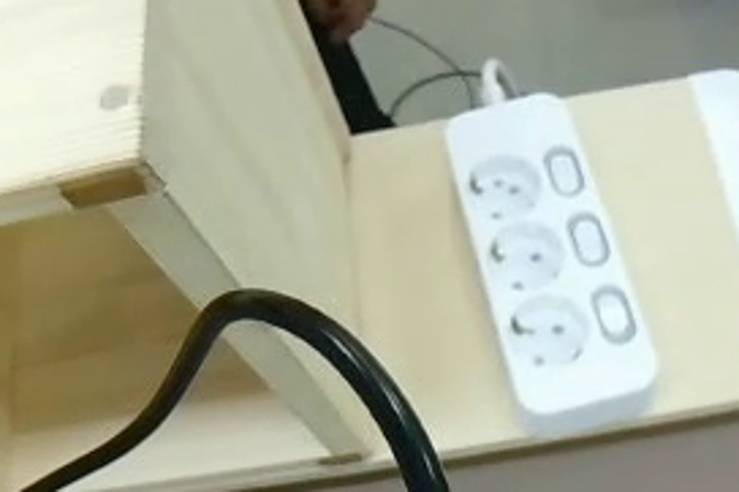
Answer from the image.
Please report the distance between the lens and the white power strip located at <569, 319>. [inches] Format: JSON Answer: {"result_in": 18.2}
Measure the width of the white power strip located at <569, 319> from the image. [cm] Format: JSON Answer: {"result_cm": 6.8}
